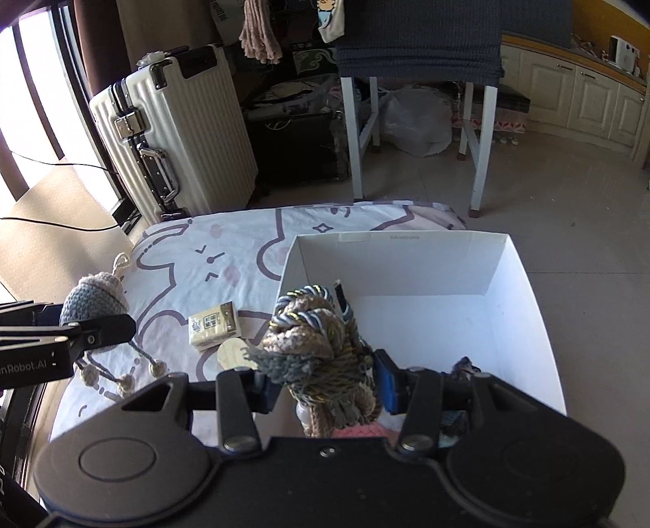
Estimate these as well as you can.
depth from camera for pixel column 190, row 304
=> 45.8 cm
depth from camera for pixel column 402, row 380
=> 9.7 cm
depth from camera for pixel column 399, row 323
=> 38.7 cm
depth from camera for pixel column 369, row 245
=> 35.2 cm
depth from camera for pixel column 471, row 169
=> 93.1 cm
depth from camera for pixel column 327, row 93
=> 85.5 cm
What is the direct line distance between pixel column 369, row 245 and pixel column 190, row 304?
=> 30.4 cm
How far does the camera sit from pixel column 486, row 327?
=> 36.7 cm
